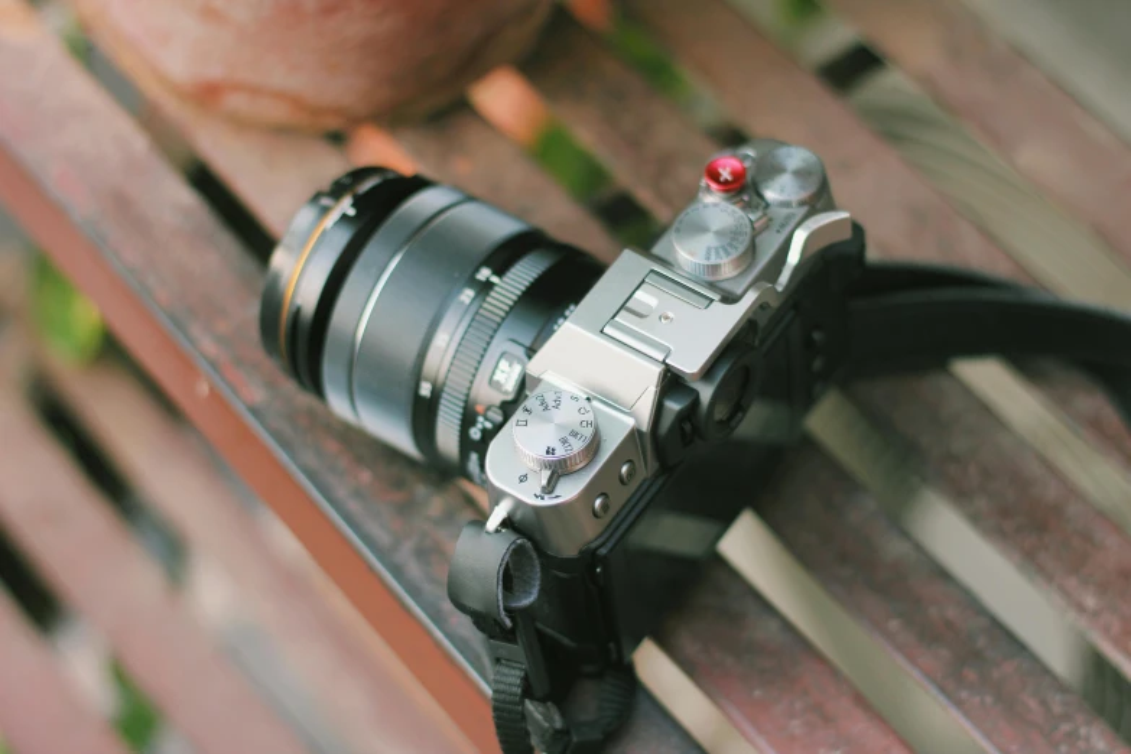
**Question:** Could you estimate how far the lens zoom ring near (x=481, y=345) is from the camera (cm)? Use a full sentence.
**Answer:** From the viewpoint of this photo, the lens zoom ring near (x=481, y=345) is 49.3 centimetres away.

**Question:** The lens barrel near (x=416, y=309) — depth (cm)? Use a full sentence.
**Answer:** The distance from the camera to the lens barrel near (x=416, y=309) is 50.2 centimetres.

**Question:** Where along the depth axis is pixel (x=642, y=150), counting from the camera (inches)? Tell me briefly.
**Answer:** Pixel (x=642, y=150) lies at roughly 23.3 inches from the camera.

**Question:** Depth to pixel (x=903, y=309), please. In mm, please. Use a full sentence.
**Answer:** In this image, the depth of pixel (x=903, y=309) is roughly 545 millimetres.

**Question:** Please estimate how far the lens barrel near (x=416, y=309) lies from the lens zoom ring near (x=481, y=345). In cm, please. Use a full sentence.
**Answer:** The straight-line distance between the lens barrel near (x=416, y=309) and the lens zoom ring near (x=481, y=345) is 2.2 centimetres.

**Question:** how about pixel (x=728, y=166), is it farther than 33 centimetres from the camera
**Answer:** yes

